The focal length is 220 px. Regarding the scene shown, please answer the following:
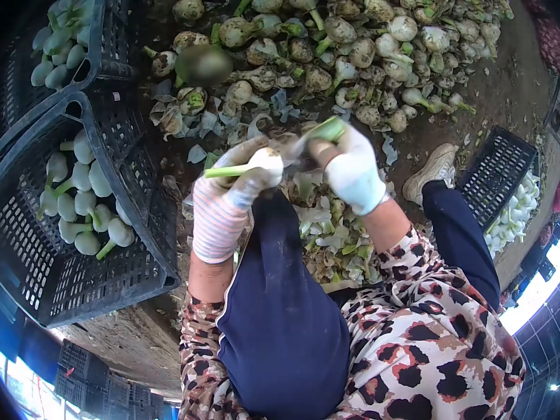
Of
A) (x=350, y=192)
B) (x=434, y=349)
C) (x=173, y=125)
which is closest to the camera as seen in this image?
(x=434, y=349)

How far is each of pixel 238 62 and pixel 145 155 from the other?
25.4 centimetres

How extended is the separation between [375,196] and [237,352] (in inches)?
9.50

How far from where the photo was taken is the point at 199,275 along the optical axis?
262 mm

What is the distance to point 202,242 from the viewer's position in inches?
9.68

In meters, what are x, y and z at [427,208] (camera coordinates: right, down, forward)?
(0.414, -0.009, 0.506)

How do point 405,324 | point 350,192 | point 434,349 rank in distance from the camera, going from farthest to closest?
1. point 350,192
2. point 405,324
3. point 434,349

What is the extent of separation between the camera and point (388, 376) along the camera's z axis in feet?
0.422

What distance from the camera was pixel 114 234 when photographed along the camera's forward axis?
0.329 meters

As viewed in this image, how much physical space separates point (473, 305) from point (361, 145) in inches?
9.10

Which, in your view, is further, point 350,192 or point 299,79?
point 299,79

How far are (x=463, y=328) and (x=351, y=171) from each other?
0.223 m

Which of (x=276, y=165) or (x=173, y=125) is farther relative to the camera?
(x=173, y=125)

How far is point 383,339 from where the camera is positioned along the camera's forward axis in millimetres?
169

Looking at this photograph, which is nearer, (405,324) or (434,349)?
(434,349)

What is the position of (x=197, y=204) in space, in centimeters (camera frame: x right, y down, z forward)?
(-9.2, -0.7, 23.0)

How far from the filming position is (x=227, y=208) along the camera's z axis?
22.1 cm

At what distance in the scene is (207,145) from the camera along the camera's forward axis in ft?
1.351

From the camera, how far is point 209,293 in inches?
10.59

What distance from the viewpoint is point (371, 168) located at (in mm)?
252

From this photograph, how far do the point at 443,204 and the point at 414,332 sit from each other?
43.4 centimetres

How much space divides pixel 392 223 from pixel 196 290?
0.288 m

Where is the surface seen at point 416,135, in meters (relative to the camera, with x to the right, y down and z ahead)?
(0.388, -0.220, 0.503)
